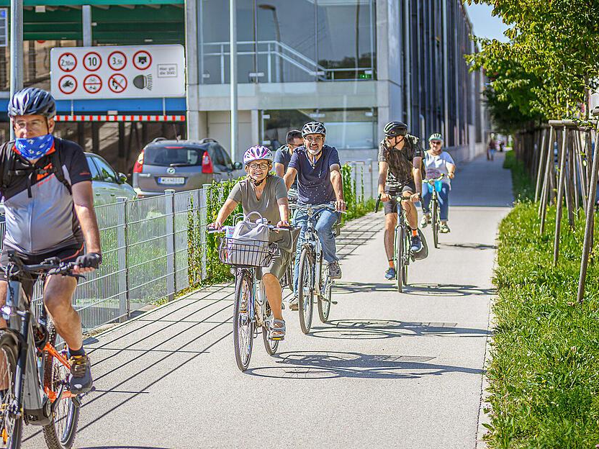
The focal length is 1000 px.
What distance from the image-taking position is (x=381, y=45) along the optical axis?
34332mm

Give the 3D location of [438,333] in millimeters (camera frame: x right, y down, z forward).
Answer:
(1158, 912, 8473)

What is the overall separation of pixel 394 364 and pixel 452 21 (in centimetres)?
7011

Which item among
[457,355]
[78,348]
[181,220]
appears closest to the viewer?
[78,348]

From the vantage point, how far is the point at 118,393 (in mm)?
6400

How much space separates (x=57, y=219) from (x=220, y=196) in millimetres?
7182

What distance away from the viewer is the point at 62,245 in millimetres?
4852

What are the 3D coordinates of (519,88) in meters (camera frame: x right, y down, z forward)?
(5.81, -3.59, 26.89)

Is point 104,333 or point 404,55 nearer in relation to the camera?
point 104,333

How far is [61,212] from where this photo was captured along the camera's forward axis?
4809mm

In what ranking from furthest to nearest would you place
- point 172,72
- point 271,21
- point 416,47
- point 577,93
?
point 416,47 > point 271,21 > point 172,72 > point 577,93

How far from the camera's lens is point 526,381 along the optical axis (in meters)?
6.18

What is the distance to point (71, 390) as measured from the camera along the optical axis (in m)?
4.97

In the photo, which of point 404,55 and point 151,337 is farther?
point 404,55

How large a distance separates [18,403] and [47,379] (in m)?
0.43

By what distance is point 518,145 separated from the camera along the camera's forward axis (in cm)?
6513

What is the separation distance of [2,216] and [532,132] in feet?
96.1

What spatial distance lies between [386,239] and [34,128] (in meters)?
6.46

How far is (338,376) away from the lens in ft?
22.7

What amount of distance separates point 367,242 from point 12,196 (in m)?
11.8

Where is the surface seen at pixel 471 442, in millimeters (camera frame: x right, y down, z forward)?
(893, 1138, 5284)

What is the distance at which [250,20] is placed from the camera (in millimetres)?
34491

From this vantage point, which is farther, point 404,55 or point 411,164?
point 404,55
